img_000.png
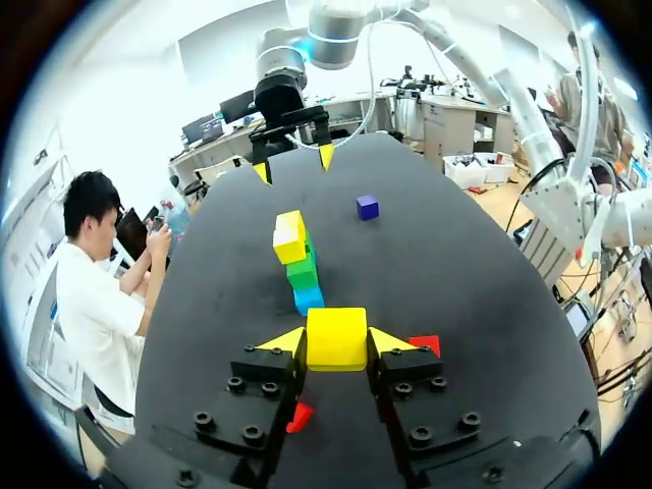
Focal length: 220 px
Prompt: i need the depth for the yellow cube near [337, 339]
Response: 10.1 cm

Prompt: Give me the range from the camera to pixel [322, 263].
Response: 32.0 cm

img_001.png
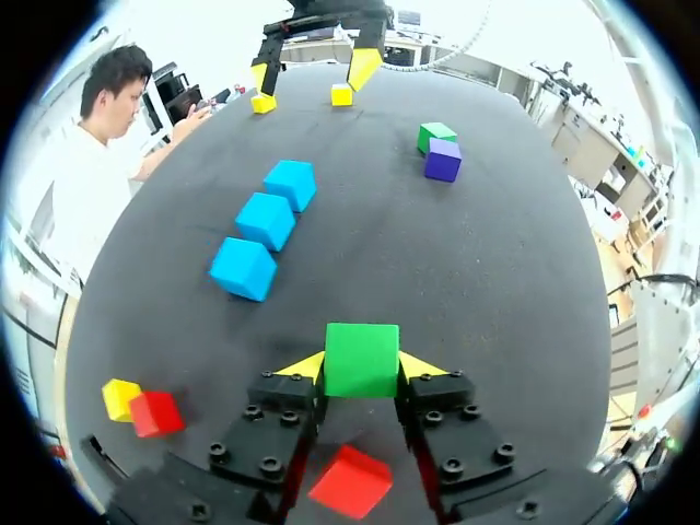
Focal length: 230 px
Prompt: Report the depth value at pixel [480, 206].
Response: 19.0 cm

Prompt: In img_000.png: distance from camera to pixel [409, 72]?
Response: 159.4 cm

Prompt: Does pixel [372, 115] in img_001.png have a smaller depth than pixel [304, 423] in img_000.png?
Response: nope

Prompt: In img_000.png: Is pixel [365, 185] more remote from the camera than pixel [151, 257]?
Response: nope

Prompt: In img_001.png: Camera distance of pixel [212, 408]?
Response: 11.2 cm

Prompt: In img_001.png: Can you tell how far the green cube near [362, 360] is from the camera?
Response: 8.8 cm

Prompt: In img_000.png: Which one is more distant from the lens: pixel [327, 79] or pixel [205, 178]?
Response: pixel [327, 79]

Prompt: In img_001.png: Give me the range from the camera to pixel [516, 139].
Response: 26.6 cm

